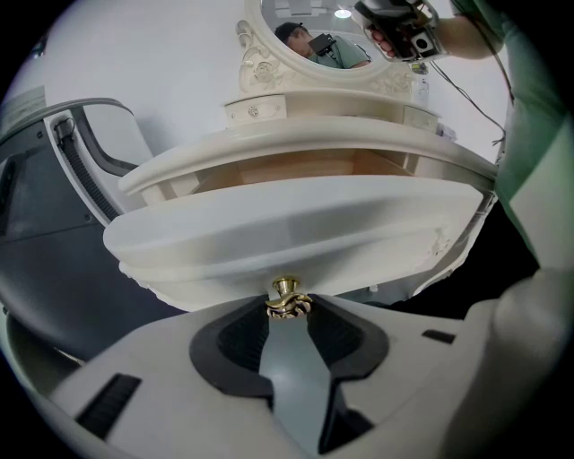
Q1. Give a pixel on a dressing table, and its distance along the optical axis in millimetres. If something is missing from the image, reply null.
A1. (314, 144), 118 millimeters

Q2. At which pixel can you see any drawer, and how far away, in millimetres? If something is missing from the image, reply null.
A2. (296, 233), 87 millimeters

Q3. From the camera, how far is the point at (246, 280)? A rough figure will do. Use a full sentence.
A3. The estimated depth of the point at (246, 280) from the camera is 103 millimeters.

